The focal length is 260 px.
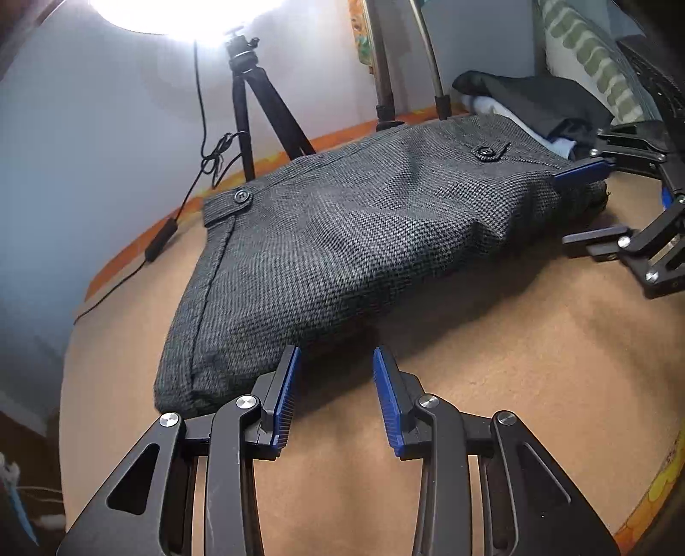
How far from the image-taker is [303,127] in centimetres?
38.2

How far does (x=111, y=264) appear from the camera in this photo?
1.168ft

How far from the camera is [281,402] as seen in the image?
79mm

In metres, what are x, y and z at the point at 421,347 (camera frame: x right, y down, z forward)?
(0.050, 0.038, 0.149)

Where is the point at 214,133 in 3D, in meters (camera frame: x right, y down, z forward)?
(-0.192, -0.236, 0.331)

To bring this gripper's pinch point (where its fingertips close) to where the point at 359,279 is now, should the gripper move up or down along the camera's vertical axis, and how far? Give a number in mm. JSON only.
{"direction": "up", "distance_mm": 37}

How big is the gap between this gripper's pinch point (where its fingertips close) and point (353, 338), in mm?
35

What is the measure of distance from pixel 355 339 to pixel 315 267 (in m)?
0.052

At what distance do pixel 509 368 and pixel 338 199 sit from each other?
17.2 cm

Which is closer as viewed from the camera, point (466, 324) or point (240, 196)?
point (466, 324)

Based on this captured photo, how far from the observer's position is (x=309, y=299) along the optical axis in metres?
0.135

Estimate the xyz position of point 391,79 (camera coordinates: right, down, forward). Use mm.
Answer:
(96, -367, 360)

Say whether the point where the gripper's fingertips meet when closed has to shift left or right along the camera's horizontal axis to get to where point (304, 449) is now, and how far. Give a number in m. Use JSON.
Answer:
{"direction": "left", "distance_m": 0.019}

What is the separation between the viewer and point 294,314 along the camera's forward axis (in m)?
0.134

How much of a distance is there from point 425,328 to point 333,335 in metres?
0.060

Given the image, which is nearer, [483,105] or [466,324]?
[466,324]

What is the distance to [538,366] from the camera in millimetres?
119

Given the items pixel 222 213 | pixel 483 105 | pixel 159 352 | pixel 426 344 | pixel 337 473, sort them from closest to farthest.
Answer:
pixel 337 473 < pixel 426 344 < pixel 159 352 < pixel 222 213 < pixel 483 105

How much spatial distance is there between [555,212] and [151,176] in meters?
0.526

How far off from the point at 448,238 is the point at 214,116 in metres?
0.382

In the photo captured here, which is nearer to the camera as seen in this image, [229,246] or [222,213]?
[229,246]

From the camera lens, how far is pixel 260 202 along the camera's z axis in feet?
0.831

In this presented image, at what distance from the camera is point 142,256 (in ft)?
1.038

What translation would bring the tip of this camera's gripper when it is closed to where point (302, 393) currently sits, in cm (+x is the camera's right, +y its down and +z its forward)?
(-2.1, 3.2, 2.0)

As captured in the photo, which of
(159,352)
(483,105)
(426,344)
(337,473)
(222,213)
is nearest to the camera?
(337,473)

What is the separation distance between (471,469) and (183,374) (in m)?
0.163

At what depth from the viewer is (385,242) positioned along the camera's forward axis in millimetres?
142
